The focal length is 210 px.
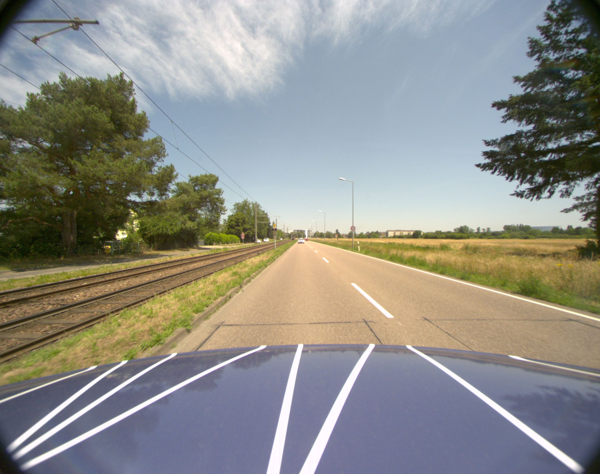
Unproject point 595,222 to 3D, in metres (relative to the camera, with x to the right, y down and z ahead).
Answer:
(19.65, -1.15, 14.06)

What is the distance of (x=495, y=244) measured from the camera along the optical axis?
963 inches

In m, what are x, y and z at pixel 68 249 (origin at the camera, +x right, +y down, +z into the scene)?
(-18.55, 0.83, 16.79)

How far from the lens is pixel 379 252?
61.5 feet

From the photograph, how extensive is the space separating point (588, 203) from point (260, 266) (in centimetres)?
2465

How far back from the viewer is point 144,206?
21221 mm

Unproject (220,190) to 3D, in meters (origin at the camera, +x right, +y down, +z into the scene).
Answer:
(-12.79, -7.69, 33.50)

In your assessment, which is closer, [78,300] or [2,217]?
[78,300]

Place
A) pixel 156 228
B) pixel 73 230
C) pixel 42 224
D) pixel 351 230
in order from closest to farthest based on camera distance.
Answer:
pixel 42 224, pixel 73 230, pixel 351 230, pixel 156 228

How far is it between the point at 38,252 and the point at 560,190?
40491 mm

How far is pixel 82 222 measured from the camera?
18990 mm

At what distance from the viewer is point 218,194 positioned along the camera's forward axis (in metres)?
33.6

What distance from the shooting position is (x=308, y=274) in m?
9.53

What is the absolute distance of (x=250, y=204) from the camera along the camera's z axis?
76.9 m

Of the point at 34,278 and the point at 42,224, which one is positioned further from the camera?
the point at 42,224

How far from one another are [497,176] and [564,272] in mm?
16350

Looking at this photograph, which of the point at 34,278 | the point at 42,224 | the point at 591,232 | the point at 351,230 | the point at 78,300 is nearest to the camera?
the point at 78,300

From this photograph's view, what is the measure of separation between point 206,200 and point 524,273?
36.6 m

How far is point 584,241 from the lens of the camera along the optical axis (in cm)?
1492

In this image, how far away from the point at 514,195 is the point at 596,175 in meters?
4.38

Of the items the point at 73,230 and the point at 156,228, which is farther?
the point at 156,228

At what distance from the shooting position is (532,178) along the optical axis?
45.3 feet

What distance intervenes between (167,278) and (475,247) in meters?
30.5
